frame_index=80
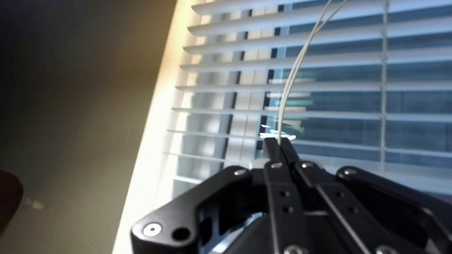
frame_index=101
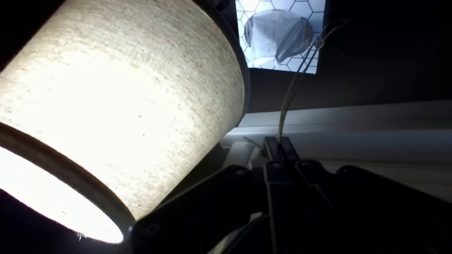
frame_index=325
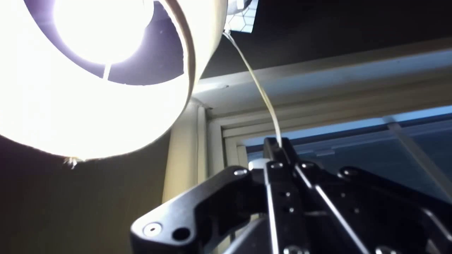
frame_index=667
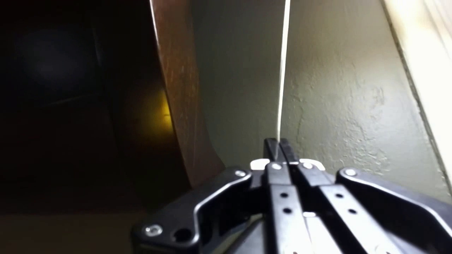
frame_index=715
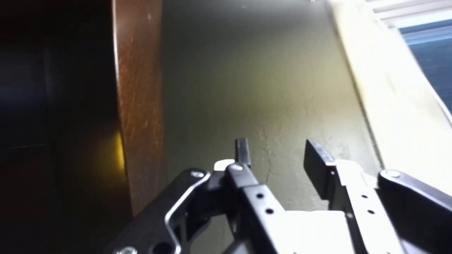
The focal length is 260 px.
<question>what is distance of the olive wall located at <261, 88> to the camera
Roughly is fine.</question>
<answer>40 cm.</answer>
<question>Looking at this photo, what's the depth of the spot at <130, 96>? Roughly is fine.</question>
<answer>20 cm.</answer>
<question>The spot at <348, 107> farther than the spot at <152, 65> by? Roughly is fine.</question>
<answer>10 cm.</answer>
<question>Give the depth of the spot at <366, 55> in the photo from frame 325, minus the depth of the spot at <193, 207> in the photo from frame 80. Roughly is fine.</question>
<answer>37 cm.</answer>
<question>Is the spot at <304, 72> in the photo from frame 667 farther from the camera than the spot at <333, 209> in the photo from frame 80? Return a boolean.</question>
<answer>True</answer>
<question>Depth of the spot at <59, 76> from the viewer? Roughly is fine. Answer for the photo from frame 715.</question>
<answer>21 cm.</answer>
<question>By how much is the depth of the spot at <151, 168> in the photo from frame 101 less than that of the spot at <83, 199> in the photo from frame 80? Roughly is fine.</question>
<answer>10 cm.</answer>
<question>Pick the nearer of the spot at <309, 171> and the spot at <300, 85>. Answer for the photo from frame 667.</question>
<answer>The spot at <309, 171>.</answer>
